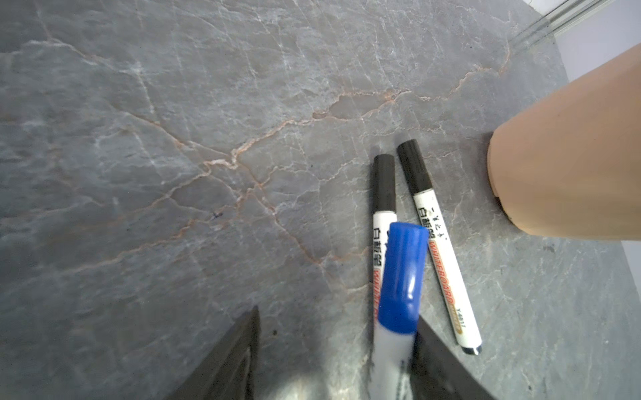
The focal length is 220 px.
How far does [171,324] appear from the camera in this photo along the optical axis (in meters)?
0.087

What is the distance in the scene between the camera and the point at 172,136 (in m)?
0.100

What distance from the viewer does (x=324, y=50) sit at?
149mm

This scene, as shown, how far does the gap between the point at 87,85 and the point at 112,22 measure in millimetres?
30

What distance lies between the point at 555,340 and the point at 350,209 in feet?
0.811

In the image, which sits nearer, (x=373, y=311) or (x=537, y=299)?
(x=373, y=311)

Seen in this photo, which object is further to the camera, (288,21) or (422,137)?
(422,137)

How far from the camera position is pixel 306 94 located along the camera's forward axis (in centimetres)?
13.6

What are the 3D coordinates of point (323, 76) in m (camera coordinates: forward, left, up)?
(0.145, 0.001, 0.072)

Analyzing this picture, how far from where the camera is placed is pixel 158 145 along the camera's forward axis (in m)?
0.096

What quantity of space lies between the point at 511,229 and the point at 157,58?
0.290m

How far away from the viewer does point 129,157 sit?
3.58 inches

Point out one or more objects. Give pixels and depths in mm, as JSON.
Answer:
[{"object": "fully visible black-capped pen", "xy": [443, 255], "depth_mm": 148}, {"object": "blue-capped pen", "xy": [399, 277], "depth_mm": 76}]

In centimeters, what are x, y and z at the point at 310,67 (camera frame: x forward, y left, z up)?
(14.2, 0.9, 7.6)

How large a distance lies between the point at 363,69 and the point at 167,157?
13.5cm

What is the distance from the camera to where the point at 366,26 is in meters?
0.173

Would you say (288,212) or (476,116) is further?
(476,116)

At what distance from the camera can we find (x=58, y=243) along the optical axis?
7.8 cm
